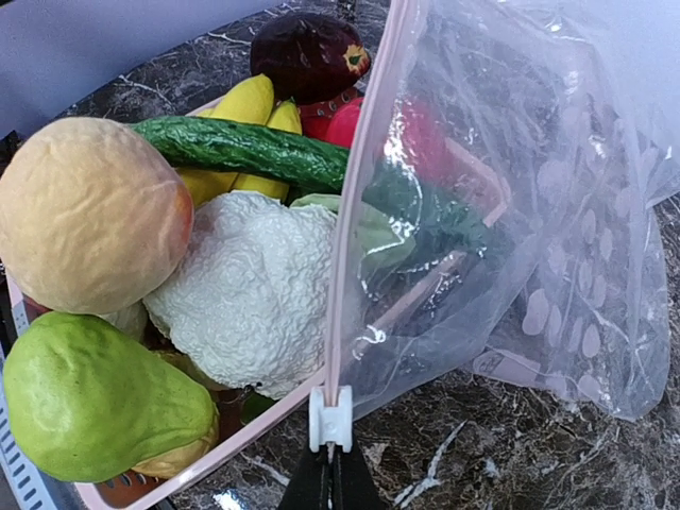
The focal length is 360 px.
What is the depth value of the spot at pixel (266, 440)? In millimetres, please.
About 210 mm

need distance the spot at pixel (151, 321) to the spot at pixel (148, 342)
In millimetres, please.
About 12 mm

the camera and the spot at pixel (274, 98) less than 500 mm apart?
Yes

